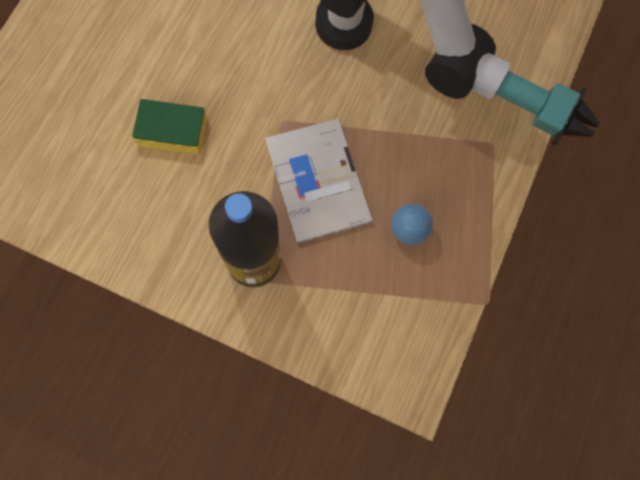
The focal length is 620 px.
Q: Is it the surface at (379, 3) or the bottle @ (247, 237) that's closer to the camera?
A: the bottle @ (247, 237)
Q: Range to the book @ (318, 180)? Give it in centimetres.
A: about 103.6 cm
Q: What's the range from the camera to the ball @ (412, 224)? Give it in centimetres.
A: about 97.2 cm
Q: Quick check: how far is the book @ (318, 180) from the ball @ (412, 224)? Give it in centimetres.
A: about 17.8 cm
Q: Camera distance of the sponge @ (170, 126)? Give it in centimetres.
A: about 101.9 cm
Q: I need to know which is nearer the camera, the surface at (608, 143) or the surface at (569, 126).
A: the surface at (569, 126)
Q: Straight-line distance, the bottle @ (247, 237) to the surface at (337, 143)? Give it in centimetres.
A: about 36.3 cm
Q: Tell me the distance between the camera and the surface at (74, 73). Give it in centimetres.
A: about 107.6 cm
